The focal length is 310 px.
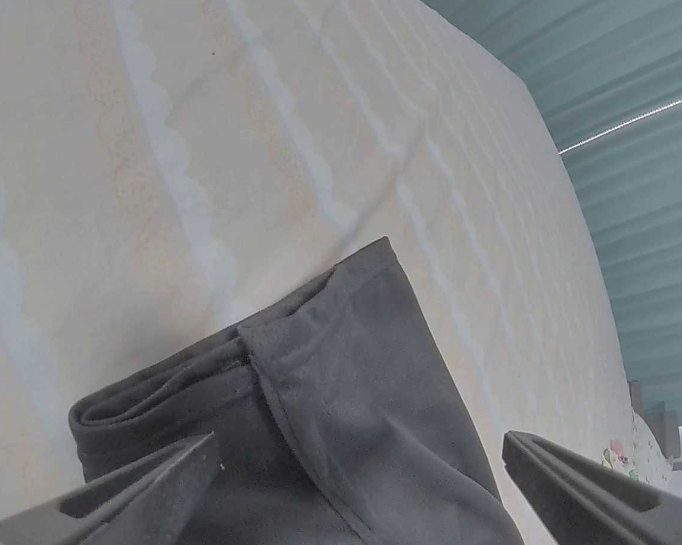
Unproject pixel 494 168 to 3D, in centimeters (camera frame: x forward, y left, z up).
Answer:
(37.6, -20.4, 14.3)

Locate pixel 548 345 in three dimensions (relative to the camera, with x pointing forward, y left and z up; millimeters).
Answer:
(350, -274, -95)

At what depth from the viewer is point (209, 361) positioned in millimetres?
108

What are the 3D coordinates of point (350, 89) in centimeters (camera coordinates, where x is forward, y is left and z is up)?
(22.0, -0.6, 14.1)

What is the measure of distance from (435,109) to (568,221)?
1.974 feet

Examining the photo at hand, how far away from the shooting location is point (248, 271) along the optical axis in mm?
133

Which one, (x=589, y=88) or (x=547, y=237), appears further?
(x=589, y=88)

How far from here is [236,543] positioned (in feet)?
0.296

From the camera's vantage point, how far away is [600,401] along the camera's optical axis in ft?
1.714

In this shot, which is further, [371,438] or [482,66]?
[482,66]

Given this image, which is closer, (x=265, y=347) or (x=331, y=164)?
(x=265, y=347)

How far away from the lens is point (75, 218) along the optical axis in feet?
0.308

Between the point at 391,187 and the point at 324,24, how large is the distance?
167 millimetres

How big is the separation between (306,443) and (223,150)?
5.46 inches

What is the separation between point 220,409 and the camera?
0.106 metres

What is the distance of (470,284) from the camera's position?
251mm

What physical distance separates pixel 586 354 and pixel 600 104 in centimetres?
127.8

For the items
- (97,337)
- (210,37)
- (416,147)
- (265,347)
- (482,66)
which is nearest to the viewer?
(97,337)

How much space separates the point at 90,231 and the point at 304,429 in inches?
4.54

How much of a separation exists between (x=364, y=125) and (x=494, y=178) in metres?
0.231

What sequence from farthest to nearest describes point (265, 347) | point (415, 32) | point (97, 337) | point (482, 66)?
point (482, 66)
point (415, 32)
point (265, 347)
point (97, 337)

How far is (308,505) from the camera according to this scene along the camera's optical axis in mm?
112

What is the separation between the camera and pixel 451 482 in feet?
0.516
